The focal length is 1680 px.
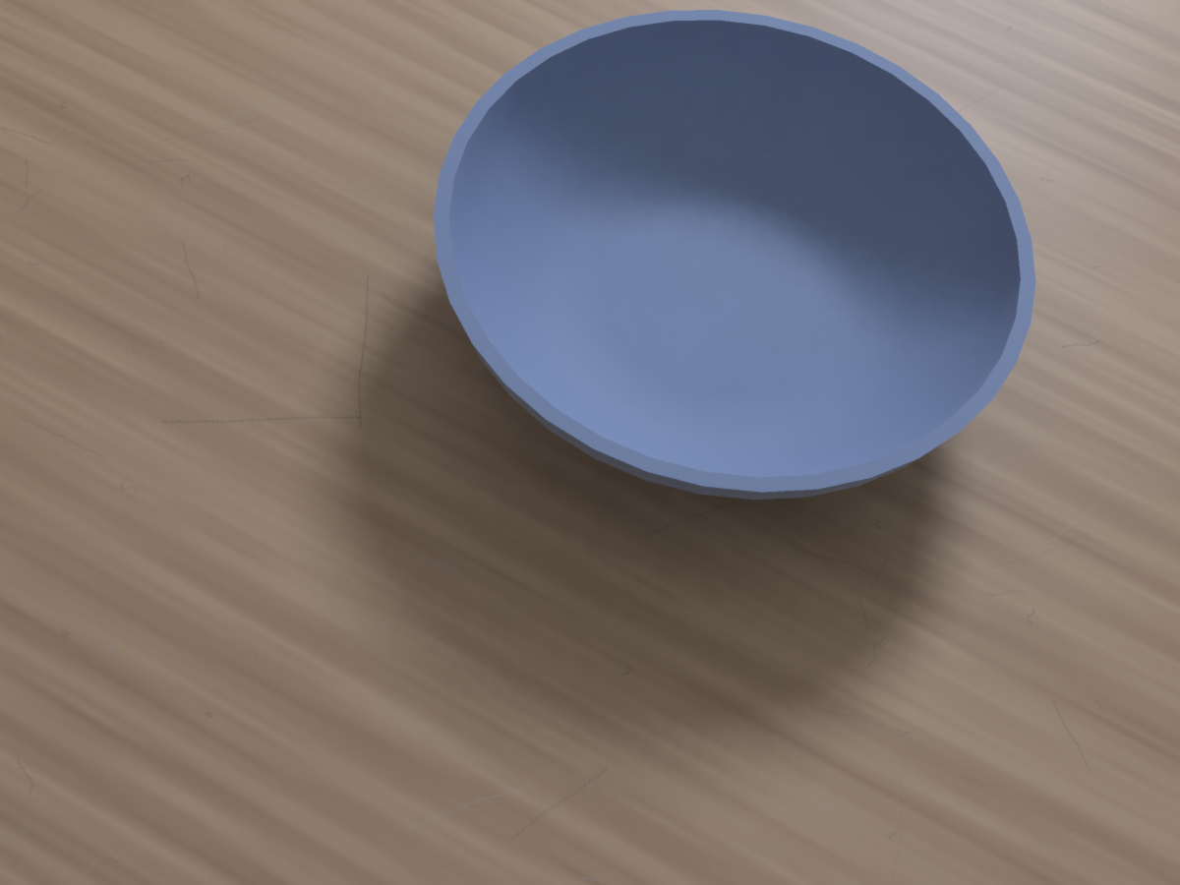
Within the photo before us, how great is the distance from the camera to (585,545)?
31.7cm

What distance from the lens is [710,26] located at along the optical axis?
0.353 meters

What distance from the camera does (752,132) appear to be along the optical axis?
0.362 metres

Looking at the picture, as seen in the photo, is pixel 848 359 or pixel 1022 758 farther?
pixel 848 359

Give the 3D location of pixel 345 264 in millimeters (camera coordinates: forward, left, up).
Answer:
(346, 50, 37)

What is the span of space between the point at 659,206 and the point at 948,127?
0.203 ft

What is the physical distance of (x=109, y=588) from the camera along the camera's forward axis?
0.303 meters

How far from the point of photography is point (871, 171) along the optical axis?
35.7 centimetres

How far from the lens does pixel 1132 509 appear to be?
33.3cm

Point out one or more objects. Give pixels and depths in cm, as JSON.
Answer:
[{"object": "bowl", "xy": [734, 253], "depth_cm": 35.2}]

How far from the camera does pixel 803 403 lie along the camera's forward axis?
0.334 metres

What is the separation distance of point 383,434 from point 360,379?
1.4 cm

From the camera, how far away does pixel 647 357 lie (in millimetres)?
336

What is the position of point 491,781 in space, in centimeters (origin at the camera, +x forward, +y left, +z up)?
(29.2, 1.7, -5.9)

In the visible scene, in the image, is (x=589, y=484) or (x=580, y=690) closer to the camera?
(x=580, y=690)

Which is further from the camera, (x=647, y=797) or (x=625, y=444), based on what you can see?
(x=625, y=444)

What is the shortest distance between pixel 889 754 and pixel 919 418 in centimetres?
6.4

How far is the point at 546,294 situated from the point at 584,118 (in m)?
0.041
